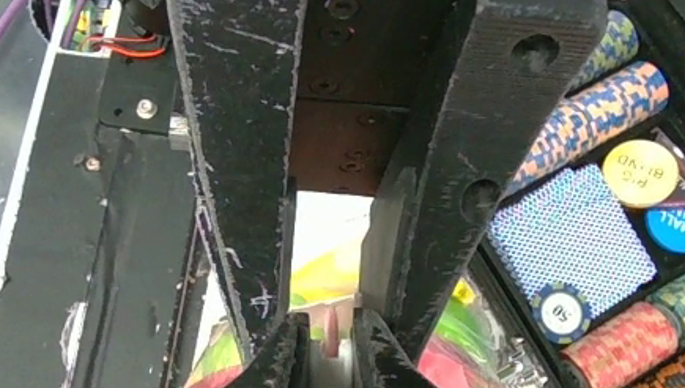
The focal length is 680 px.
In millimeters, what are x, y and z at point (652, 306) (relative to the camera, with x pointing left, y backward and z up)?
(-203, -442, -74)

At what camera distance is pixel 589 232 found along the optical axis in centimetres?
46.7

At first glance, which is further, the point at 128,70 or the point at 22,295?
the point at 128,70

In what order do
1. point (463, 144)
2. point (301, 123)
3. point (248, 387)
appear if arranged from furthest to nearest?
1. point (301, 123)
2. point (463, 144)
3. point (248, 387)

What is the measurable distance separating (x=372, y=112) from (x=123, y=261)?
0.352 m

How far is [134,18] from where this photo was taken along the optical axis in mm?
491

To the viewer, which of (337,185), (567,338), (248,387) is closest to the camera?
(248,387)

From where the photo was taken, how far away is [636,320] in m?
0.437

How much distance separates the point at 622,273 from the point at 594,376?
0.079 metres

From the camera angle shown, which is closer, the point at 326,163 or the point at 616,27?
the point at 326,163

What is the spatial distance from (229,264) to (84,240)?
14.14 inches

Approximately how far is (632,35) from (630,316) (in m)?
0.200

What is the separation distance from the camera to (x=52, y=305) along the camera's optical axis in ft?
1.472

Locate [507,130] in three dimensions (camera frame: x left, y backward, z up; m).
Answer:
(-0.030, -0.126, 0.011)

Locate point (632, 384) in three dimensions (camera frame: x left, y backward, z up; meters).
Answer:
(-0.191, -0.443, -0.126)

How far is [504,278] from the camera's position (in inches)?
17.49

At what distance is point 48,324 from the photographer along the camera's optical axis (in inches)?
17.52

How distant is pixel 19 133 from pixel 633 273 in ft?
1.439

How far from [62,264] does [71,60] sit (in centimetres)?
15.1

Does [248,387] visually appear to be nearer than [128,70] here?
Yes

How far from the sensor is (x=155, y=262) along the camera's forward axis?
0.465m

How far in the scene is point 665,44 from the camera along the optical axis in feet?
1.643

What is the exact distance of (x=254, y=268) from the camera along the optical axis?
14.0 cm
